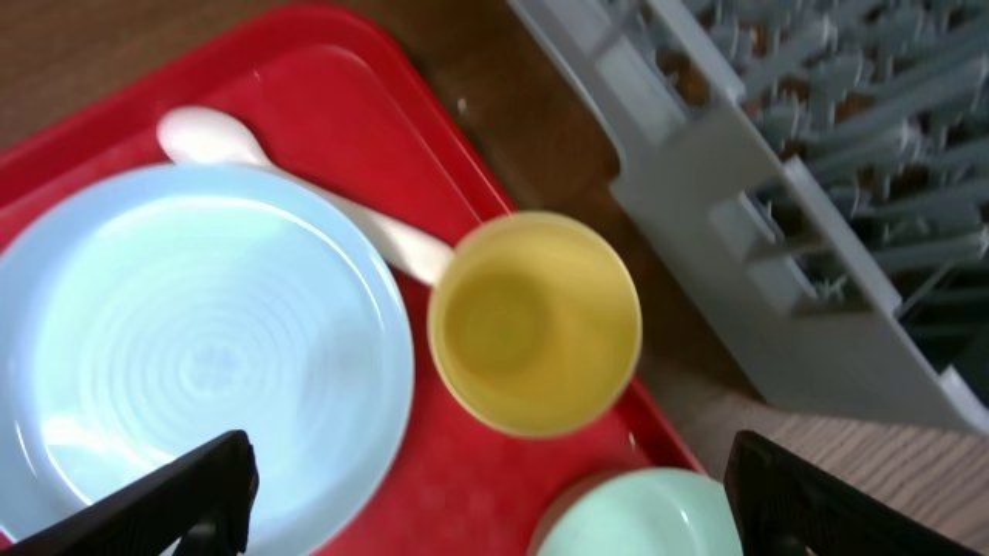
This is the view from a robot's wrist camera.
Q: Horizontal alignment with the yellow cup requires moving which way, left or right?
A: right
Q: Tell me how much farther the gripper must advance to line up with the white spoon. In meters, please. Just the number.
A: 0.168
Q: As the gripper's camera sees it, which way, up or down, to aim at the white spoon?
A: up
